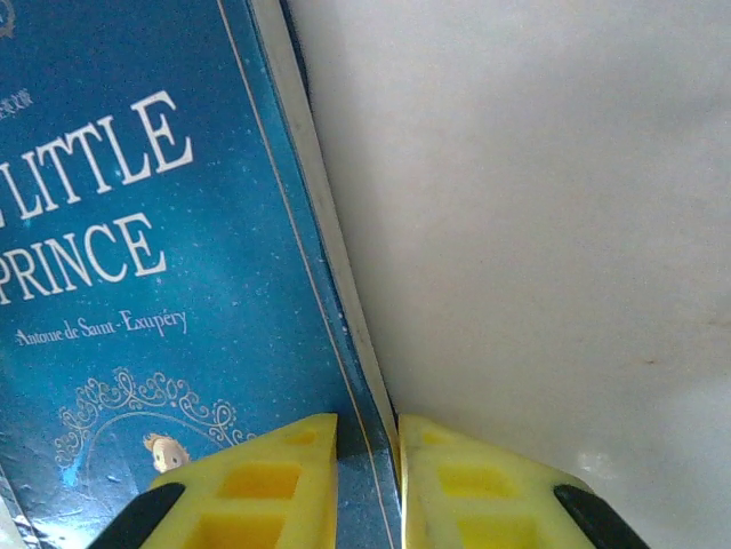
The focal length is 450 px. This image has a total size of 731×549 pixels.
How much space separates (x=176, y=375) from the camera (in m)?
0.101

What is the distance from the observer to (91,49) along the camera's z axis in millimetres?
81

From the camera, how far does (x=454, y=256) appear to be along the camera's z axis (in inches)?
3.26

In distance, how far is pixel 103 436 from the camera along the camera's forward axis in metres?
0.118

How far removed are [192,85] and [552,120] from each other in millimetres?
60

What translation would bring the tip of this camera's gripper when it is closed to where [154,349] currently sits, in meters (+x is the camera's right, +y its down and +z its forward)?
(-0.049, -0.017, 0.007)

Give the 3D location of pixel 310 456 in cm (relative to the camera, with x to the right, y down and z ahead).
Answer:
(-0.9, 2.9, 7.2)

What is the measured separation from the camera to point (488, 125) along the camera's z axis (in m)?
0.074

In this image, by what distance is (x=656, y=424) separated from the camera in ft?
0.258

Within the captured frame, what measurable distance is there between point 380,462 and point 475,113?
0.067 m

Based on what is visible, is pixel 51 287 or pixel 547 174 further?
pixel 51 287

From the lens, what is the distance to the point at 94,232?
0.096 meters

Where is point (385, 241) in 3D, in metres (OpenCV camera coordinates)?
(0.004, -0.006, 0.087)

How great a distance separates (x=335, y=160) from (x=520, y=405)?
0.059 meters

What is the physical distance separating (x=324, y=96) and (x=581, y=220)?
5.0cm

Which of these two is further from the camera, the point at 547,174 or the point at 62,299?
the point at 62,299

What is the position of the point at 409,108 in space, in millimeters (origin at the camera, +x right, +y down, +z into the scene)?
(8, -29, 78)

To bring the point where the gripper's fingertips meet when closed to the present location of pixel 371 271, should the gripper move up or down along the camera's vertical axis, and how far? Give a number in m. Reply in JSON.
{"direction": "up", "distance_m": 0.034}

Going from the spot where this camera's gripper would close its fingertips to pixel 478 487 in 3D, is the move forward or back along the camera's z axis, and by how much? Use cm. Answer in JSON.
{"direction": "back", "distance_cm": 2.1}

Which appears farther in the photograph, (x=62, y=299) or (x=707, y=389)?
(x=62, y=299)

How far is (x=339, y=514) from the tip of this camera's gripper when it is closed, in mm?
19

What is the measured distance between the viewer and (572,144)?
0.071 meters

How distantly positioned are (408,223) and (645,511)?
71 millimetres

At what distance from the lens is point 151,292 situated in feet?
0.314

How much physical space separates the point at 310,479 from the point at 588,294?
0.055m
